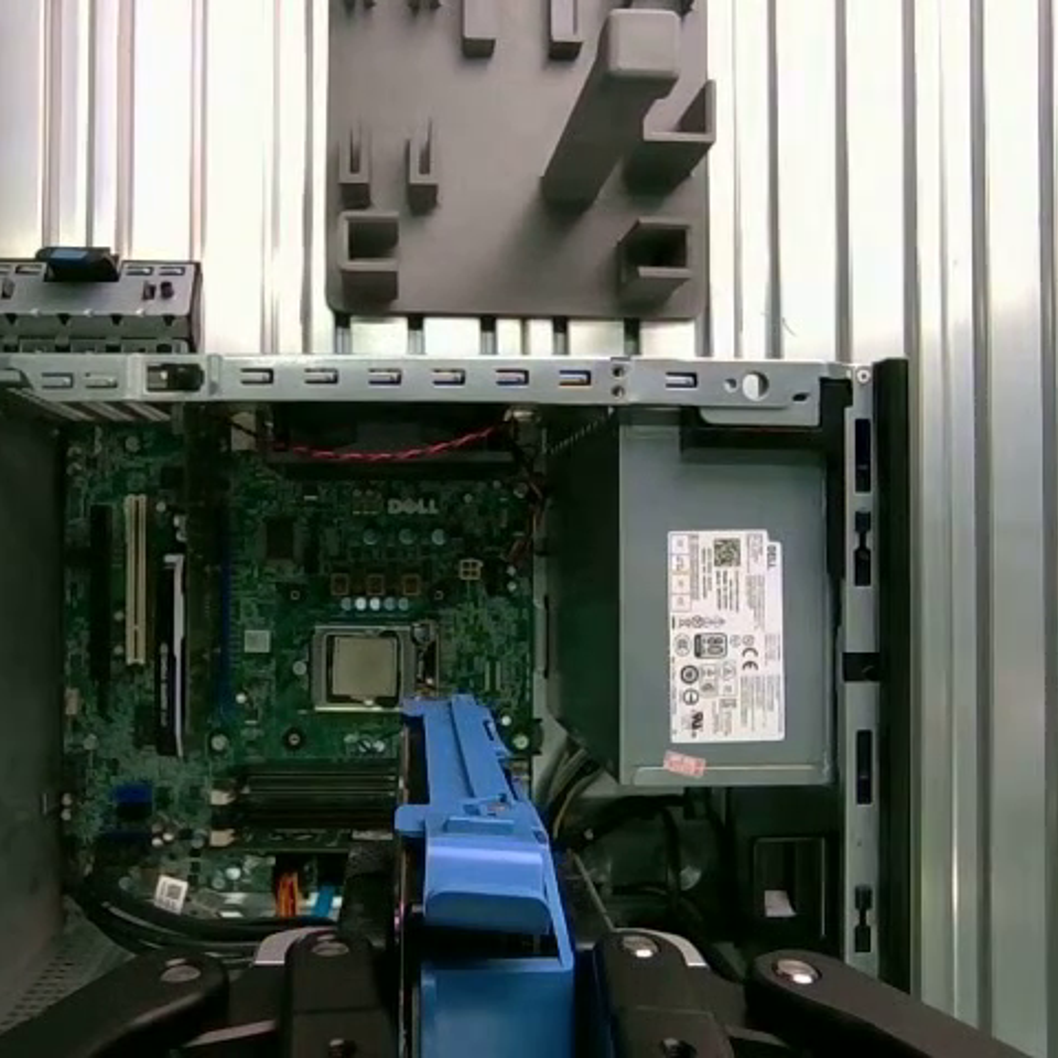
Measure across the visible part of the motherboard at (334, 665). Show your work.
Actual size ~ 24.0 cm
Edge pixels: (67, 665), (532, 665)
Size in pixels = 532 - 67 = 465 px
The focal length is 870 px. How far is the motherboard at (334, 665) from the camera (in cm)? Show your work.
Depth = focal length * actual size / size in pixels = 870 * 24.0 / 465 = 44.9 cm
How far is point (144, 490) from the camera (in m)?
0.450
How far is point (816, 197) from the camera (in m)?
0.485
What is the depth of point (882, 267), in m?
0.486
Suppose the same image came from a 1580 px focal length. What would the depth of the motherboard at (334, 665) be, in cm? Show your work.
Depth = focal length * actual size / size in pixels = 1580 * 24.0 / 465 = 81.5 cm
